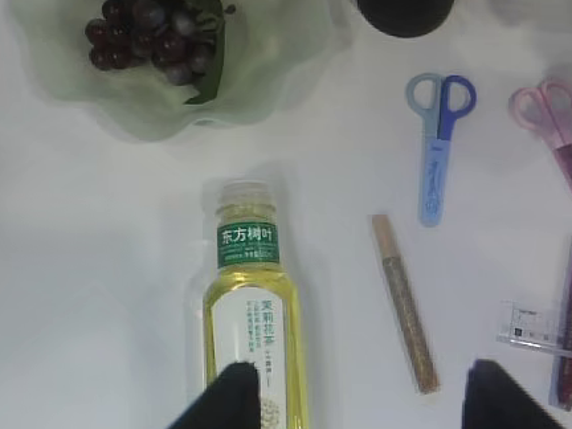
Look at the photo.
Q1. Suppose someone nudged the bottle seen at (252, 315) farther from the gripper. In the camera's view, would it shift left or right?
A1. left

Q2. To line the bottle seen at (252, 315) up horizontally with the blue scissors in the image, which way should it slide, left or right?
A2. right

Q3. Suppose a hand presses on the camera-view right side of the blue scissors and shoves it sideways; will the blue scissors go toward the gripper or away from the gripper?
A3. toward the gripper

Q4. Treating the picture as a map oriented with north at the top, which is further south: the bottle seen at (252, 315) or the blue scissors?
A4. the bottle

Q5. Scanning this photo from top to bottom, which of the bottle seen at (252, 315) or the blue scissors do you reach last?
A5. the bottle

